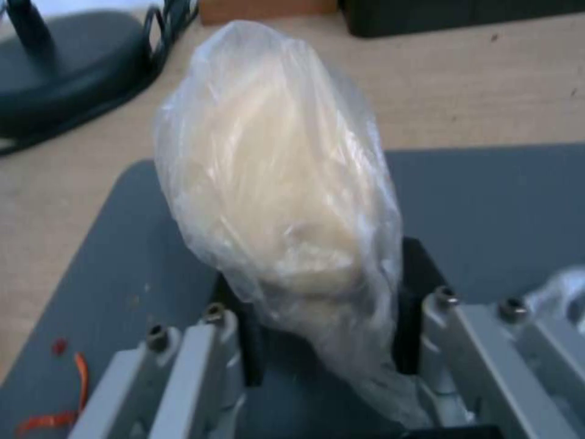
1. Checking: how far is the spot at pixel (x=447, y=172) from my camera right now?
6.5 inches.
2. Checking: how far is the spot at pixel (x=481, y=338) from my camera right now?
2.6 inches.
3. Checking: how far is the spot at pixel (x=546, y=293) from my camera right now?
4.6 inches.
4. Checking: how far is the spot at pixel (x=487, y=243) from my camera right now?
5.4 inches.
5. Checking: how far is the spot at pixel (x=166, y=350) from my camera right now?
3.1 inches.
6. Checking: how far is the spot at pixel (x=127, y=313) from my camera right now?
5.2 inches.
